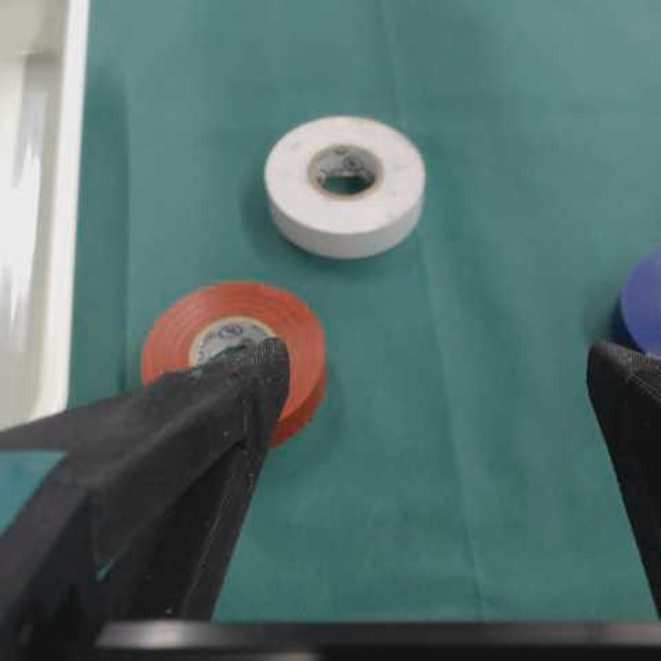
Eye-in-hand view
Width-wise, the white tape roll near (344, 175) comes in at 74 mm.
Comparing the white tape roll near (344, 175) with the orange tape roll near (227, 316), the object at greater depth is the white tape roll.
